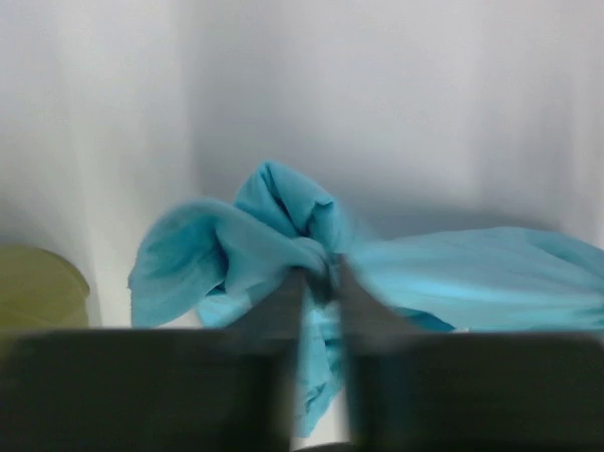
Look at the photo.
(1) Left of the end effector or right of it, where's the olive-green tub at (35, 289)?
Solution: left
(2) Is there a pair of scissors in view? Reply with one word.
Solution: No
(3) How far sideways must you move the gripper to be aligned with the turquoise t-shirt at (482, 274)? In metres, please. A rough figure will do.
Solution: right: 0.14 m
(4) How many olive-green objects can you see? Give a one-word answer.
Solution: One
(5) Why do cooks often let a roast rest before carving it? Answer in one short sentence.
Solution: Resting helps the meat keep more of its juices when it is cut.
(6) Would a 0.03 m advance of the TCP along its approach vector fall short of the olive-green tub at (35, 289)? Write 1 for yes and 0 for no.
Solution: 1
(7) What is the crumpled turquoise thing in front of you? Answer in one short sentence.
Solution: It is a piece of fabric, possibly a garment.
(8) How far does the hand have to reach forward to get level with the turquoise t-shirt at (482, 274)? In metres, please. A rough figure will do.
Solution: approximately 0.10 m
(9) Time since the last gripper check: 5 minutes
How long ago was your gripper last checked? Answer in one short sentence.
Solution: My gripper was last checked 5 minutes ago.
